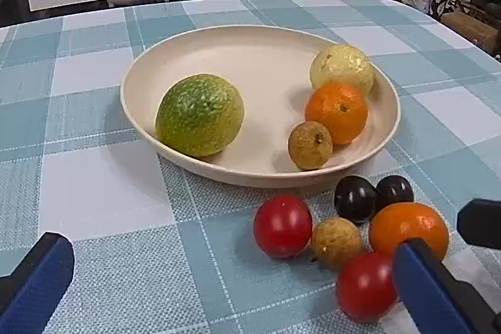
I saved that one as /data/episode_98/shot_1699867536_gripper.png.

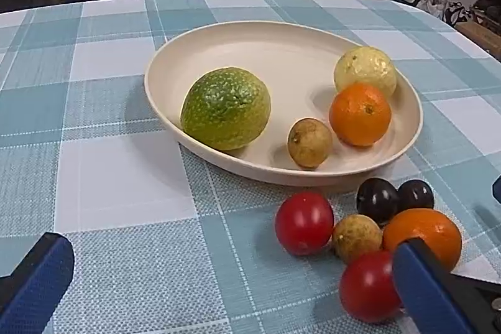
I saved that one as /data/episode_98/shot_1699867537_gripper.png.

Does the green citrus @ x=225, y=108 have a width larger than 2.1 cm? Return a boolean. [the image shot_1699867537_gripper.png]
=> true
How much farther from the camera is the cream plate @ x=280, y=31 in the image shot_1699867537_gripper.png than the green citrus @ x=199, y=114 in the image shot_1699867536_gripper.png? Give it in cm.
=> 14.6 cm
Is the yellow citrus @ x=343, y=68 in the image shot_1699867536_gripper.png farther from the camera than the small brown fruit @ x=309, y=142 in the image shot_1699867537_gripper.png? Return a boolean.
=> true
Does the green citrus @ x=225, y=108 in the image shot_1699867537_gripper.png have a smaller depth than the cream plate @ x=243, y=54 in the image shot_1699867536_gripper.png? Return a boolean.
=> true
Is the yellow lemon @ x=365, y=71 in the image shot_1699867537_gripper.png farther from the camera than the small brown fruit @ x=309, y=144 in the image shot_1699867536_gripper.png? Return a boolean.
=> true
